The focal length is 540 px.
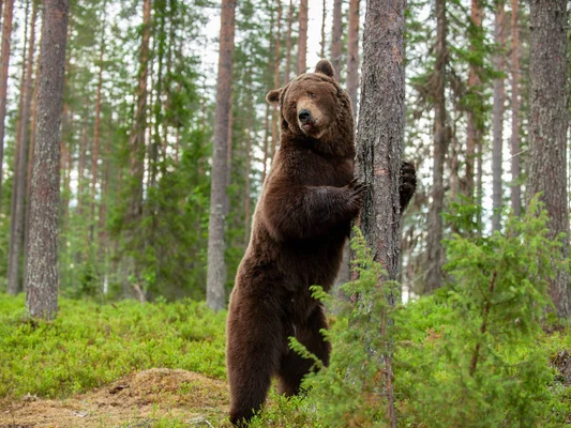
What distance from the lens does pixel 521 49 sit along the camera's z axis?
86.7ft

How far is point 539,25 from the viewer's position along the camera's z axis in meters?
9.30

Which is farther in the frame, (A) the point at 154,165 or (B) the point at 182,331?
(A) the point at 154,165

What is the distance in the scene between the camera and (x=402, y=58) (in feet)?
14.9

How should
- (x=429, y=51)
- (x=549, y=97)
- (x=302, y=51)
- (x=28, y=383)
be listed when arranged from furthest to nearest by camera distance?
(x=302, y=51) → (x=429, y=51) → (x=549, y=97) → (x=28, y=383)

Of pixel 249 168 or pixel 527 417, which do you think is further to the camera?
pixel 249 168

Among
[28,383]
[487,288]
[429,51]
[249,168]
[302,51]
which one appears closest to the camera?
[487,288]

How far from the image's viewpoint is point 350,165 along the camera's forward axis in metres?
5.28

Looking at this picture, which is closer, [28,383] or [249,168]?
[28,383]

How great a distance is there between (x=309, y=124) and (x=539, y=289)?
8.93 feet

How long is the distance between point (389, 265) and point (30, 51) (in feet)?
84.2

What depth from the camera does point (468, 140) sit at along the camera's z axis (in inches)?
737

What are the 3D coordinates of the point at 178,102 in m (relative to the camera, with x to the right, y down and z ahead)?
(-3.71, -3.88, 18.67)

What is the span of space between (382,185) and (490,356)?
5.81 feet

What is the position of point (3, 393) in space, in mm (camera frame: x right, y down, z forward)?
(-3633, 2315, 6996)

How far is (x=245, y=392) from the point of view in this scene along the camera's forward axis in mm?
4994

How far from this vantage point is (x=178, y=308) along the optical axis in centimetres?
1250

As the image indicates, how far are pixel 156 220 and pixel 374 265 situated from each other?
16.3 metres

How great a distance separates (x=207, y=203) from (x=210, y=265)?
4135mm

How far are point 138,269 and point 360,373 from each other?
1651cm

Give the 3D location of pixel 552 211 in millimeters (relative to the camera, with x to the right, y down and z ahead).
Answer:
(4471, -45, 8875)

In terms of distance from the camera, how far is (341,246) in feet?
17.4

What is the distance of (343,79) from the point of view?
89.7ft
